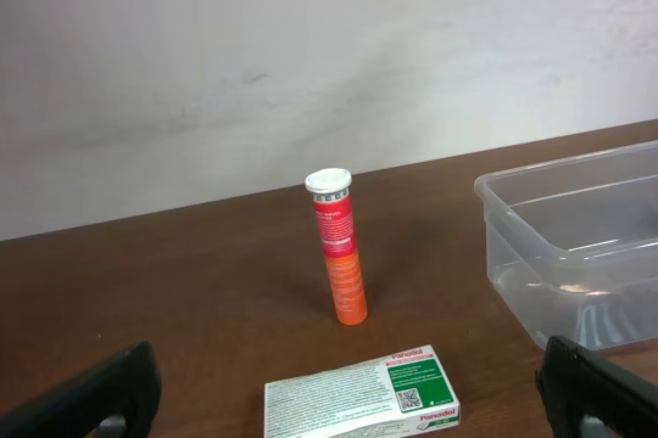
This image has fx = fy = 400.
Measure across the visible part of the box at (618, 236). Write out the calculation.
Real size ≈ 16.1 cm
Edge pixels: (602, 152), (638, 340)
Size in the image = √((638 - 602)² + (340 - 152)²) = 191 px
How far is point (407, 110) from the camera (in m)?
0.607
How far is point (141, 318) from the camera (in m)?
0.400
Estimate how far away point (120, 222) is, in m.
0.610
